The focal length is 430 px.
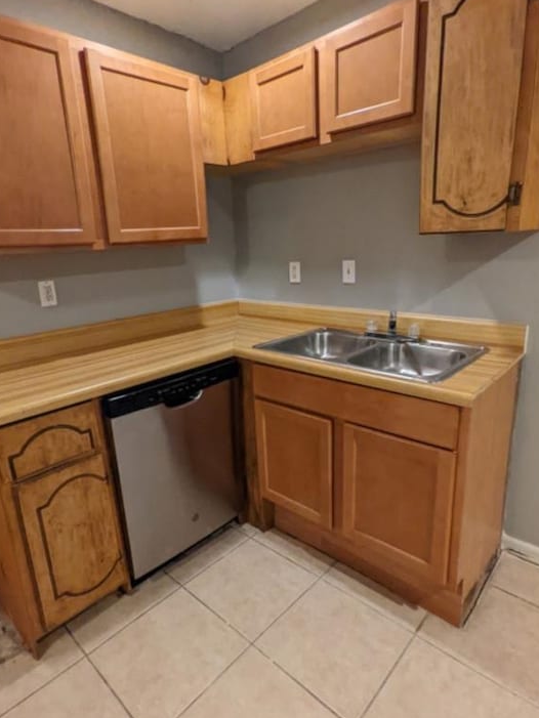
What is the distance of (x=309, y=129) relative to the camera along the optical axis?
1.77 metres

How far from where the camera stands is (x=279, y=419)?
1.84 meters

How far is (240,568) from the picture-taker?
186 cm

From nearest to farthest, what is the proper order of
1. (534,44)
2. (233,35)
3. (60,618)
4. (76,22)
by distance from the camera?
1. (534,44)
2. (60,618)
3. (76,22)
4. (233,35)

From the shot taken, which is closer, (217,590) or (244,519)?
(217,590)

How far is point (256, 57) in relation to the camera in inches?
88.4

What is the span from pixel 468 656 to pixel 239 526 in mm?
1073

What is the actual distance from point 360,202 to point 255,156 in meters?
0.53

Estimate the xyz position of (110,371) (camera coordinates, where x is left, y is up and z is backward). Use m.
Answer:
(0.61, -0.05, -1.63)

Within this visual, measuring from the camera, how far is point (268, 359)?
179 centimetres

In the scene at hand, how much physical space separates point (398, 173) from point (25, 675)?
2.36 m

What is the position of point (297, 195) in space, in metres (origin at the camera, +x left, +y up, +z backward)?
(-0.14, 0.85, -2.28)

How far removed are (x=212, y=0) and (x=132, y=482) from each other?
206 centimetres

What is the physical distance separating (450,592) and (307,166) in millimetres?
1965

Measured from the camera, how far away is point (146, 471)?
5.37 ft

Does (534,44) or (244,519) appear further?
(244,519)

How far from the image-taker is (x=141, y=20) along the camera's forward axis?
2014 millimetres

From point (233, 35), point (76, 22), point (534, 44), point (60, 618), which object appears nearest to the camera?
point (534, 44)

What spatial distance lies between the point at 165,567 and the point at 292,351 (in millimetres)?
1114

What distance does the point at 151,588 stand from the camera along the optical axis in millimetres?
1759

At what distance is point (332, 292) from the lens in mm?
2256

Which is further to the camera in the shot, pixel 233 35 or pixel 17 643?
pixel 233 35

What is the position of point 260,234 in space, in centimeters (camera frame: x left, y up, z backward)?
(5, 72, -249)
